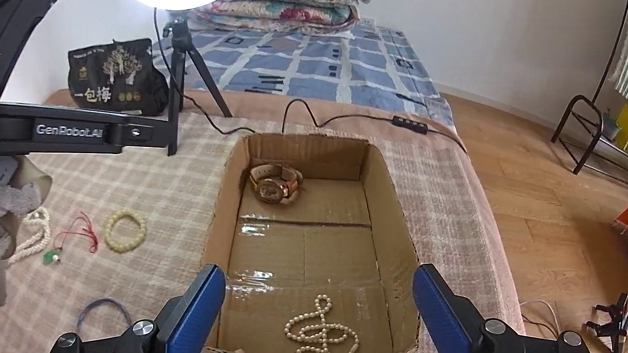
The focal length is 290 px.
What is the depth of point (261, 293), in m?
0.259
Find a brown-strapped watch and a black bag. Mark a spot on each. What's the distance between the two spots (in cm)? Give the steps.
Brown-strapped watch: pixel (276, 183), depth: about 32.8 cm
Black bag: pixel (114, 78), depth: about 42.3 cm
Difference across the image: about 38.9 cm
Depth difference = 42.3 - 32.8 = 9.5 cm
Distance = sqrt(difference across the image^2 + depth difference^2) = sqrt(38.9^2 + 9.5^2) = 40.0 cm
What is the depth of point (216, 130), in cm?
45.1
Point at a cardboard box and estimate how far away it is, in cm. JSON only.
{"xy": [342, 243], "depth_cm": 31.3}
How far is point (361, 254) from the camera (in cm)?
30.5
